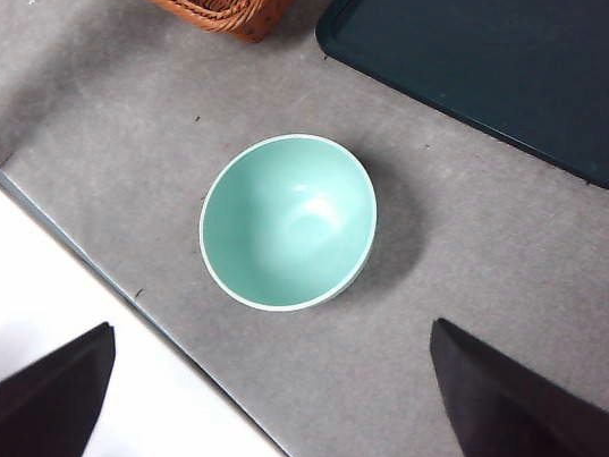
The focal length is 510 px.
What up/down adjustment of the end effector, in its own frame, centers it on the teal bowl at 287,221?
7.3 centimetres down.
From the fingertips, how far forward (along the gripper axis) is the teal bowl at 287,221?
~25.5 centimetres.
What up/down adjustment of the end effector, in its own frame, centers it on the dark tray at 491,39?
5.5 centimetres up.
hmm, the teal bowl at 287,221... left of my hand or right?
Right.
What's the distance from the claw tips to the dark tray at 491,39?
~34.4 centimetres.
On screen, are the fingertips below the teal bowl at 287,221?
Yes.
